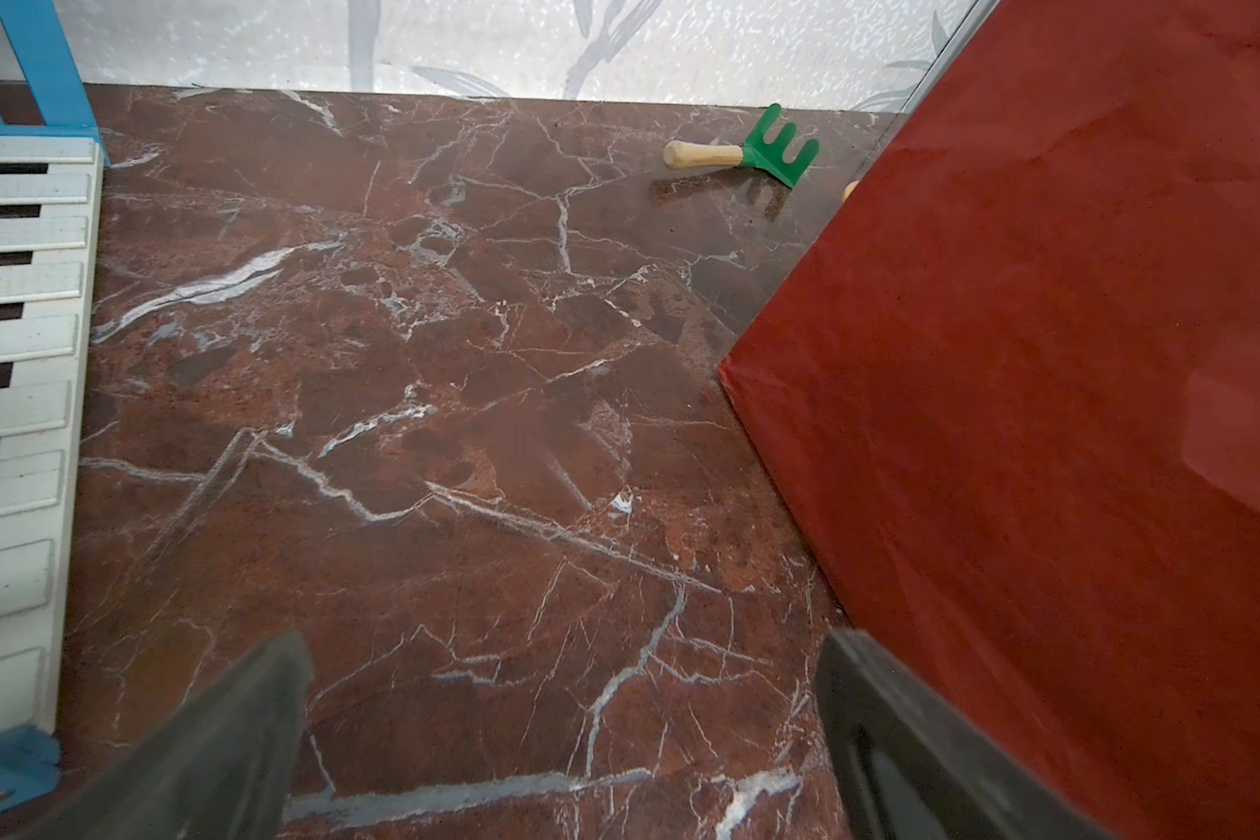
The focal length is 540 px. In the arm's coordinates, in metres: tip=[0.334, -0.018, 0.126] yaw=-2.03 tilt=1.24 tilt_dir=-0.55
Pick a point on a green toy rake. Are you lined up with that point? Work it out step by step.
Green toy rake: at (683, 155)
Where the gripper would land if lowered straight down: (476, 774)
Gap right in the image ~ 0.130 m
Gap up in the image ~ 0.398 m
Image right, in the arm's axes = (cos(yaw), sin(yaw)) = (cos(-2.03), sin(-2.03)) = (-0.443, -0.896)
Image up, in the arm's axes = (-sin(yaw), cos(yaw)) = (0.896, -0.443)
Move = gap right * image right + gap up * image up = 0.130 * (-0.443, -0.896) + 0.398 * (0.896, -0.443) = (0.299, -0.293) m
Target = tip + move = (0.334, -0.018) + (0.299, -0.293) = (0.633, -0.311) m
Distance to move = sqrt(0.299**2 + (-0.293)**2) = 0.419 m
Lined up (within 0.02 m)? 0.419 >= 0.02, so no
